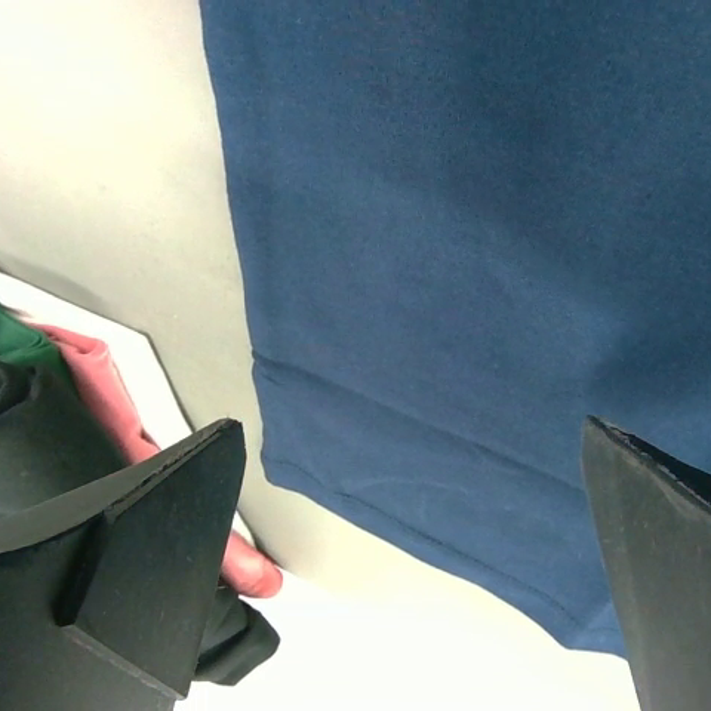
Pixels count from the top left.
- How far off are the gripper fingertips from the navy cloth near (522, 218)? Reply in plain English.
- roughly 0.060 metres
